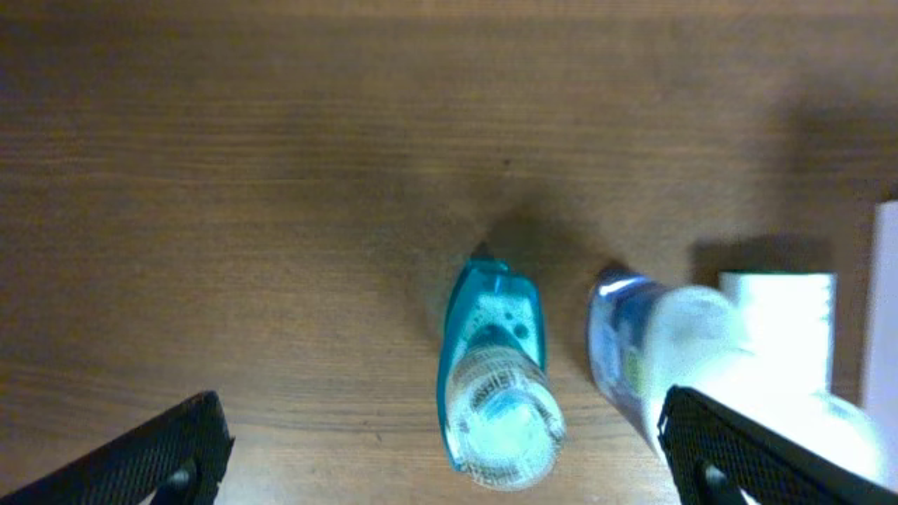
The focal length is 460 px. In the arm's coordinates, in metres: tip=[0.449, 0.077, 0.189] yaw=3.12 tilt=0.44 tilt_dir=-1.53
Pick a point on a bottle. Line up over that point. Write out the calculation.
Bottle: pixel (497, 407)
Spot straight below the gripper: (457, 302)
Error right in the image ≈ 0.016 m
Error up in the image ≈ -0.024 m
Image right, in the arm's axes = (cos(yaw), sin(yaw)) = (cos(3.12), sin(3.12)) = (-1.000, 0.022)
Image up, in the arm's axes = (-sin(yaw), cos(yaw)) = (-0.022, -1.000)
Move = error right * image right + error up * image up = 0.016 * (-1.000, 0.022) + (-0.024) * (-0.022, -1.000) = (-0.015, 0.024) m
New position = tip + move = (0.449, 0.077) + (-0.015, 0.024) = (0.434, 0.101) m
Length of the move = sqrt((-0.015)^2 + 0.024^2) = 0.028 m
Lined up before moving (within 0.02 m)? 0.028 >= 0.02, so no
